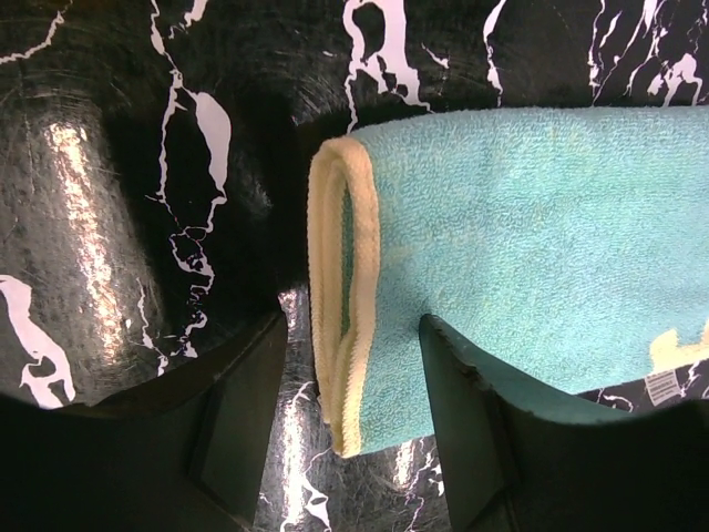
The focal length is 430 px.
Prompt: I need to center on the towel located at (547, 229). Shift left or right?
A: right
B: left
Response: A: right

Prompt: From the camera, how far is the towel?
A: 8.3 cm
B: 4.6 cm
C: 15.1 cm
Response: C: 15.1 cm

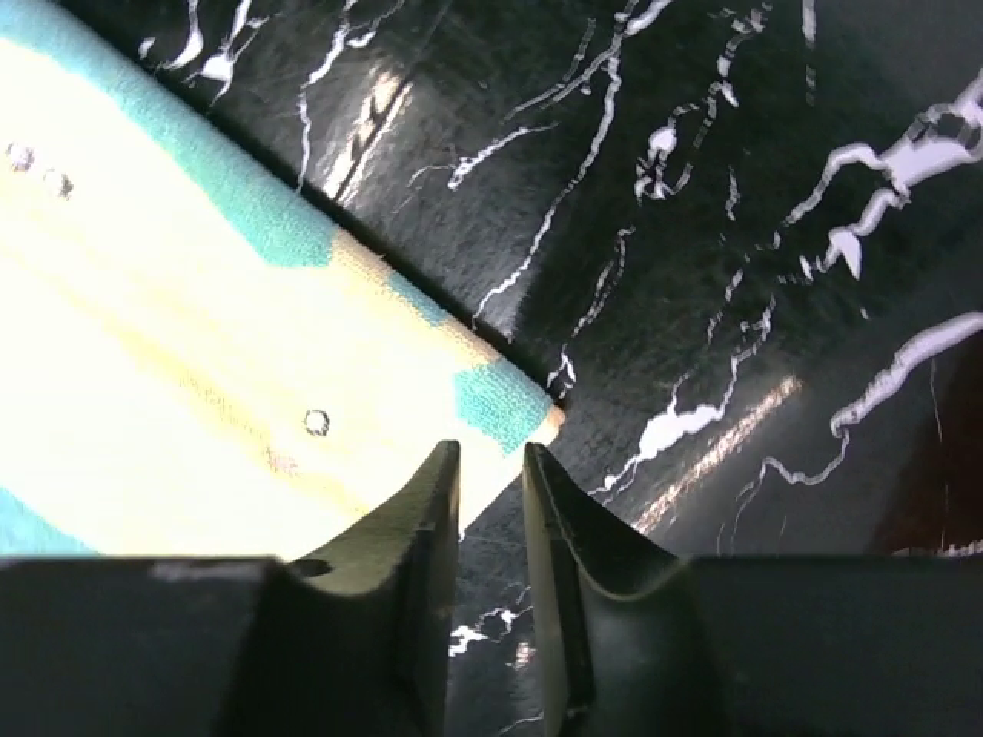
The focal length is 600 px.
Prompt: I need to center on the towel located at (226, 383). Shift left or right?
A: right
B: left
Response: B: left

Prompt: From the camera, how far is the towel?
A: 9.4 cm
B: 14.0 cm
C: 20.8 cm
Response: C: 20.8 cm

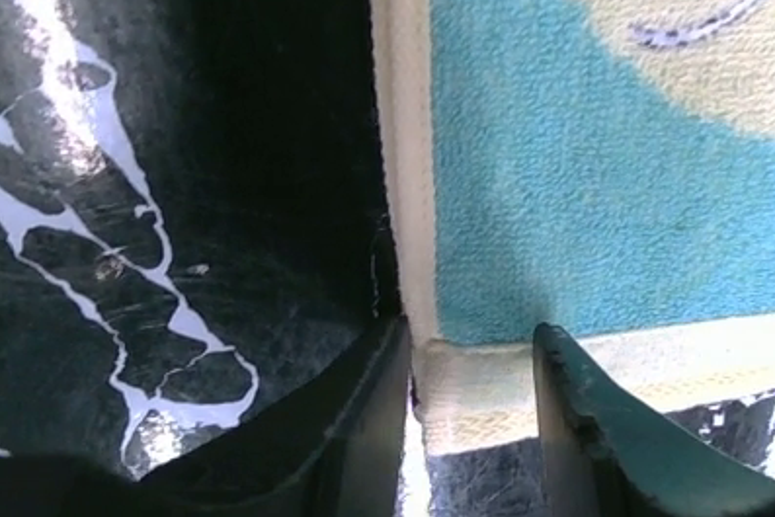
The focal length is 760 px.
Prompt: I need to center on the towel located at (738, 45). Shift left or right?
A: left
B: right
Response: B: right

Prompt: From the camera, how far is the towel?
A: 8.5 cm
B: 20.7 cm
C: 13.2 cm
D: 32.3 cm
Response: C: 13.2 cm

